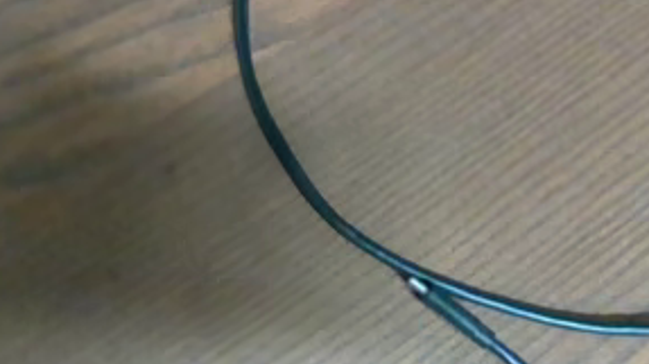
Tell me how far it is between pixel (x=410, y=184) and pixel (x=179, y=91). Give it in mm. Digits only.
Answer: 86
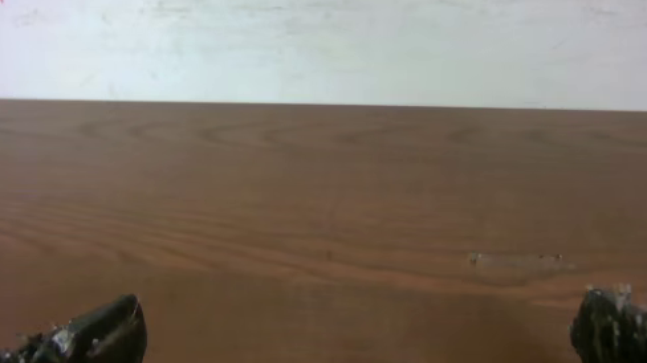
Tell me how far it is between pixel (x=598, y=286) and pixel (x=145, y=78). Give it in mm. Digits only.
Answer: 667
